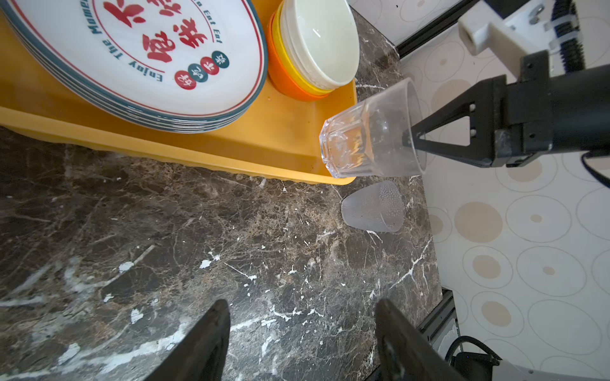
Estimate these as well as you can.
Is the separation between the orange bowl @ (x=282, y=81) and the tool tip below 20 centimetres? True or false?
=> false
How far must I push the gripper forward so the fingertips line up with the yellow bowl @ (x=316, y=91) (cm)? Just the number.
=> 23.4
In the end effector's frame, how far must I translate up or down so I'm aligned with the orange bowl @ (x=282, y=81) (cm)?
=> up by 8.2
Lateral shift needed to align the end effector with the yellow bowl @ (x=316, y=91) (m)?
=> right by 0.022
